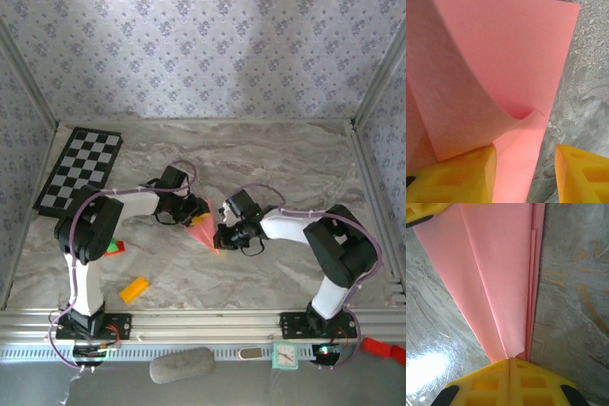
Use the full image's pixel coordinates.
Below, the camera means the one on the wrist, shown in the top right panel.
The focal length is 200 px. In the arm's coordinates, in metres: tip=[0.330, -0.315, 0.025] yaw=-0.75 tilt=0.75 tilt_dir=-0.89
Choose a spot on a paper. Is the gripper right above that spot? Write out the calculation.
Paper: at (503, 44)
Spot straight below the gripper: (509, 143)
Error right in the image ~ -0.001 m
Error up in the image ~ 0.052 m
Image right, in the arm's axes = (cos(yaw), sin(yaw)) = (cos(-0.75), sin(-0.75)) = (0.732, -0.682)
Image up, in the arm's axes = (-sin(yaw), cos(yaw)) = (0.682, 0.732)
Move = error right * image right + error up * image up = -0.001 * (0.732, -0.682) + 0.052 * (0.682, 0.732) = (0.035, 0.039) m
Target = tip + move = (0.330, -0.315) + (0.035, 0.039) = (0.365, -0.276) m
Distance to move = sqrt(0.035**2 + 0.039**2) = 0.052 m
Lined up (within 0.02 m)? 0.052 >= 0.02, so no
